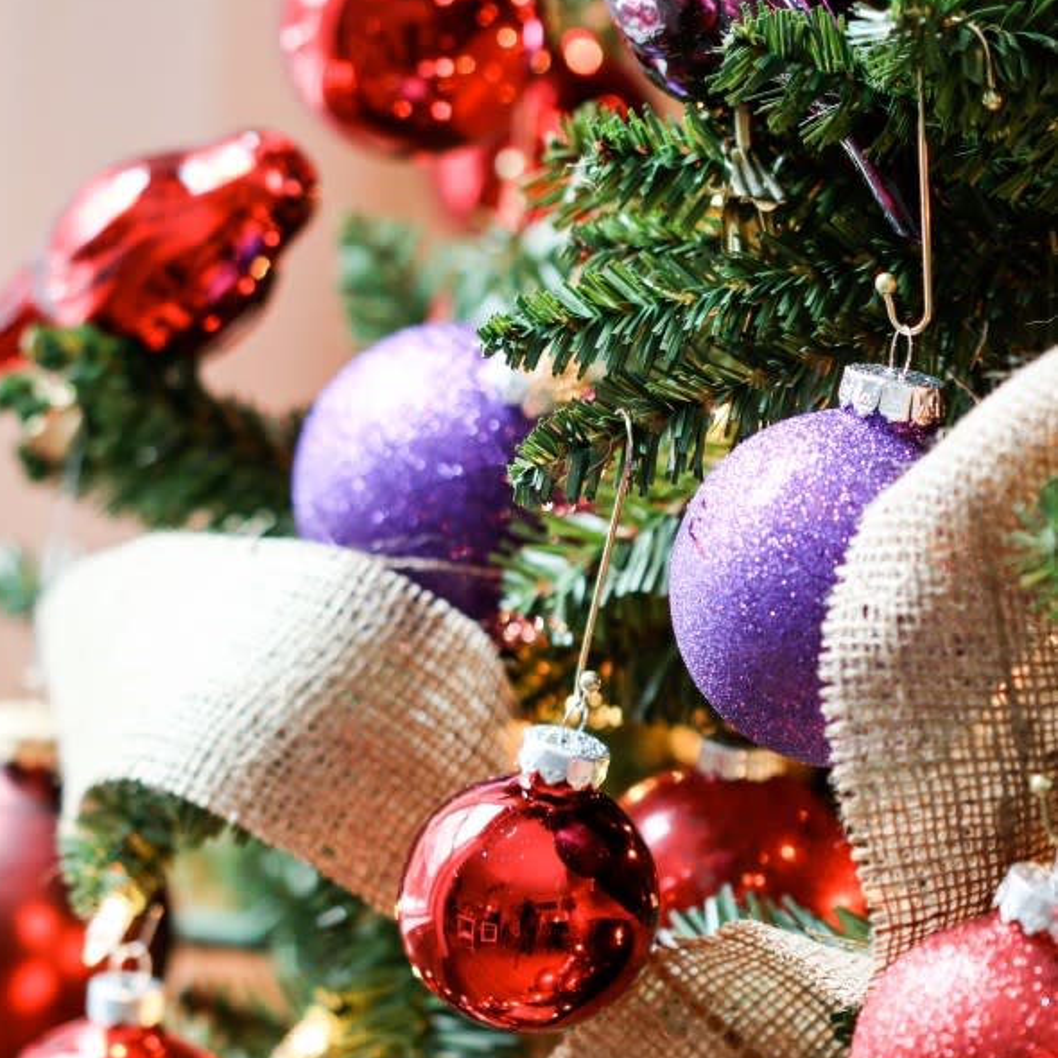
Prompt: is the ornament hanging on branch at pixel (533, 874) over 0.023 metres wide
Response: Yes.

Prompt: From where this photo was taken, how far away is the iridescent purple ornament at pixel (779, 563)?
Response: Approximately 0.564 metres.

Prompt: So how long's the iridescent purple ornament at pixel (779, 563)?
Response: close to 0.072 metres

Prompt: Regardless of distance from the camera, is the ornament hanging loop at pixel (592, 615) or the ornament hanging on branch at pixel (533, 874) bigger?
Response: Going with the ornament hanging on branch.

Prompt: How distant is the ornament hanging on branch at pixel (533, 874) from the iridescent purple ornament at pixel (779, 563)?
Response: It's about 0.081 metres.

